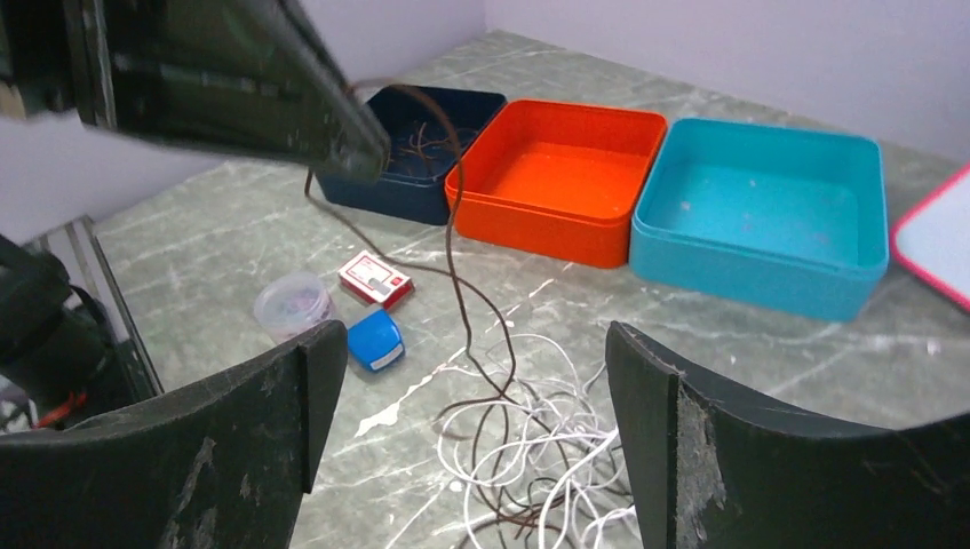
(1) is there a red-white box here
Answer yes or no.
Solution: Yes
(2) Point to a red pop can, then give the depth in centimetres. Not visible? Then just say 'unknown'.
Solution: unknown
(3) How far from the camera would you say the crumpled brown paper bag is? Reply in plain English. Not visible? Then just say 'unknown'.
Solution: unknown
